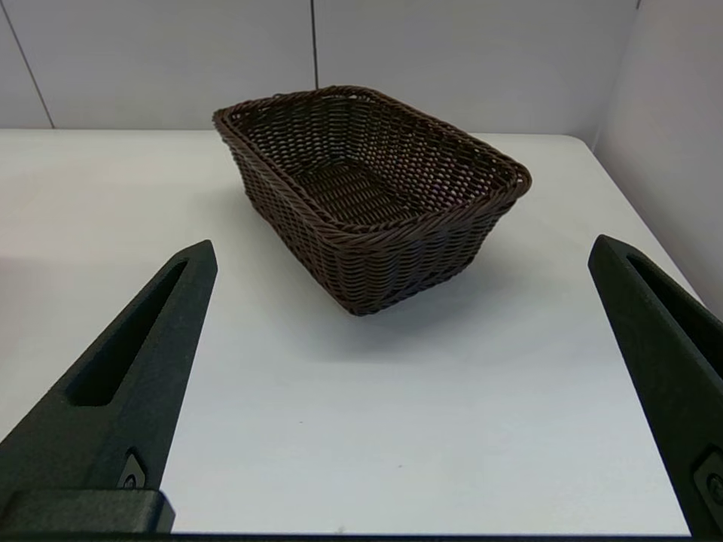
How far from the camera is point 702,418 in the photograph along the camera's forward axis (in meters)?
0.08

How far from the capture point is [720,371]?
0.09 metres

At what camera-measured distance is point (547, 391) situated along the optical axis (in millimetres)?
322

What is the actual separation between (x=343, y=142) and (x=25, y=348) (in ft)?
1.26

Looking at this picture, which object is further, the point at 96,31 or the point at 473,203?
the point at 96,31

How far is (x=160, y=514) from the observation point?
0.201ft

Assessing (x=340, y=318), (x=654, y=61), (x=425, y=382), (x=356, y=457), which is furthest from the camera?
(x=654, y=61)

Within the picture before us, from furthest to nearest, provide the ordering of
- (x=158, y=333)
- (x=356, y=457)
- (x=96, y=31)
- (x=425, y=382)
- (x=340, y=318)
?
(x=96, y=31) → (x=340, y=318) → (x=425, y=382) → (x=356, y=457) → (x=158, y=333)

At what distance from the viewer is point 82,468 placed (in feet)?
0.21

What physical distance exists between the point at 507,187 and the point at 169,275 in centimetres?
31.8

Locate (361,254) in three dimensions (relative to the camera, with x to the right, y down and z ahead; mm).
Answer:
(0, -11, 330)

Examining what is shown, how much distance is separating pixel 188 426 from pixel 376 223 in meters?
0.26

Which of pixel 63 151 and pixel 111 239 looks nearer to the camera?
pixel 111 239

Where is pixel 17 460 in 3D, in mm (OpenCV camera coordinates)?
(-47, 26, 66)

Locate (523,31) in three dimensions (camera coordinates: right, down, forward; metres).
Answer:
(0.195, -0.291, 0.591)

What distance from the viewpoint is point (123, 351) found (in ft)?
0.29

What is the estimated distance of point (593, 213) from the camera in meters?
0.50

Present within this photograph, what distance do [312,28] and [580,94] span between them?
353 mm

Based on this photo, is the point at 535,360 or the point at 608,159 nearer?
the point at 535,360

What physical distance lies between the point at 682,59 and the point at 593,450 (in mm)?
419

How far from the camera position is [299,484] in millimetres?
273

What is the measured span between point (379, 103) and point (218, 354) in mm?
330

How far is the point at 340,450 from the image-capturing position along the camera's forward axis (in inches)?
11.41
